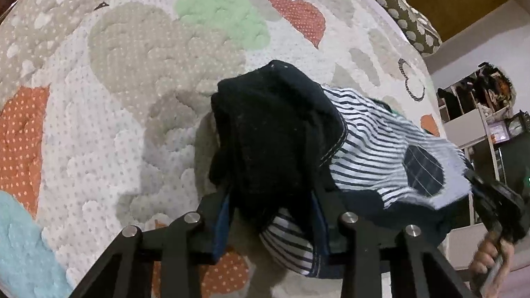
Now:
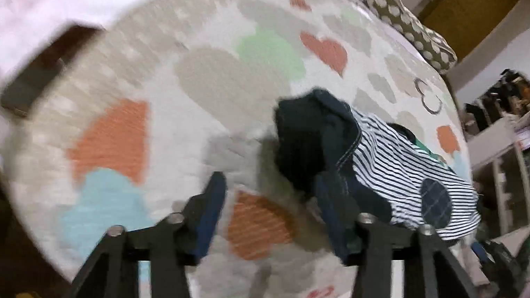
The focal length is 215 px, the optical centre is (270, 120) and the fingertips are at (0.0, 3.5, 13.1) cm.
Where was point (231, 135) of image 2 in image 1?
[150, 135]
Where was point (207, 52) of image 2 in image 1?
[134, 11]
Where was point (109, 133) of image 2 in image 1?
[1, 138]
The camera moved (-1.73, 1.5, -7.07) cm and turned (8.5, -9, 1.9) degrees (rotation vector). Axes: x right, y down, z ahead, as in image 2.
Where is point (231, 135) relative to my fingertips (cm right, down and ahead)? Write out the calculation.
Same point in image 1: (150, 135)
Lens distortion: too large to triangulate
Estimated depth ≈ 19.0 cm
Right of the camera = (x − centre x) × depth / focal length = (231 − 270) × 19.0 / 215 = -3.4 cm
Down from the camera = (y − centre y) × depth / focal length = (135 − 120) × 19.0 / 215 = 1.3 cm
Offset = (right, down, depth) − fingertips = (-3.4, 1.3, 19.0) − (0.0, 3.5, 13.1) = (-3.4, -2.2, 5.9) cm
Between the fingers? no
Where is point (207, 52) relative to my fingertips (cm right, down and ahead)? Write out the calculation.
Same point in image 1: (134, 11)
Lens distortion: too large to triangulate
Estimated depth ≈ 23.0 cm
Right of the camera ≈ -7.2 cm
Down from the camera ≈ -7.8 cm
Offset = (right, down, depth) − fingertips = (-7.2, -7.8, 23.0) − (0.0, 3.5, 13.1) = (-7.2, -11.3, 9.9) cm
Between the fingers? no
